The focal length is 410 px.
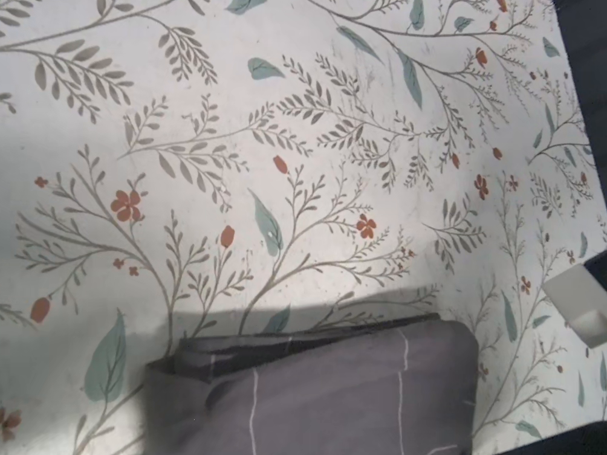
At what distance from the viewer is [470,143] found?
332 mm

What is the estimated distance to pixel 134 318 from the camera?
0.148 metres

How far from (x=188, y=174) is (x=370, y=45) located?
16.0 centimetres

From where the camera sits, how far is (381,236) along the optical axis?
0.819 ft

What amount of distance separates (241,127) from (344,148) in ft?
0.224

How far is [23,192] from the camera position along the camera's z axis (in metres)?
0.132

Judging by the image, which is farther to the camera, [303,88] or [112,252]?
[303,88]

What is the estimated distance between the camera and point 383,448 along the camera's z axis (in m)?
0.200

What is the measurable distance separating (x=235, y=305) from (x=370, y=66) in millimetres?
174

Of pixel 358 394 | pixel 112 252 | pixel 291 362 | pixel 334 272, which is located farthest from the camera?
pixel 334 272

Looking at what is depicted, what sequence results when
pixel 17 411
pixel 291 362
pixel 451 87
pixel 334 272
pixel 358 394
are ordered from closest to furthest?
pixel 17 411
pixel 291 362
pixel 358 394
pixel 334 272
pixel 451 87

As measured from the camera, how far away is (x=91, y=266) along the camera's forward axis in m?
0.142

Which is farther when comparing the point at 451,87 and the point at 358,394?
the point at 451,87

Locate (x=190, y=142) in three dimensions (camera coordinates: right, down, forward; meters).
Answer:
(-0.052, -0.036, 0.182)

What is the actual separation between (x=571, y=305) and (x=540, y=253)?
156 mm

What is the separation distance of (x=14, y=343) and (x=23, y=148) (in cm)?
6.7

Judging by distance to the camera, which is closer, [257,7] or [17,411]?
[17,411]

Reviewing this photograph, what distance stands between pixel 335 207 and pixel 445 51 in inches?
6.74

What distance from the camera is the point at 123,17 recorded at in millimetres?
174

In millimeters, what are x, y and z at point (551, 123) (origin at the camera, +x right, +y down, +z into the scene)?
(212, -83, 424)

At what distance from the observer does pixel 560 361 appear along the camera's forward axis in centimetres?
34.9

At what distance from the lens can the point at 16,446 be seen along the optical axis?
0.113 meters

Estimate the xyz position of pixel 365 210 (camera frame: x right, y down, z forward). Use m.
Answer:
(0.032, -0.008, 0.246)
